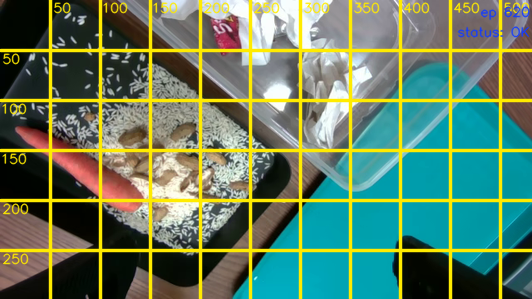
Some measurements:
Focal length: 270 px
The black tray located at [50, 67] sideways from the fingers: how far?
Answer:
200 millimetres to the left
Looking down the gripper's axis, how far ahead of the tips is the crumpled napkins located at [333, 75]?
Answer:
around 167 millimetres
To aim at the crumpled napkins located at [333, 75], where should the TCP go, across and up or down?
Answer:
58 millimetres to the right / 28 millimetres up
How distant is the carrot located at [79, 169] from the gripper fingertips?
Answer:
around 245 millimetres
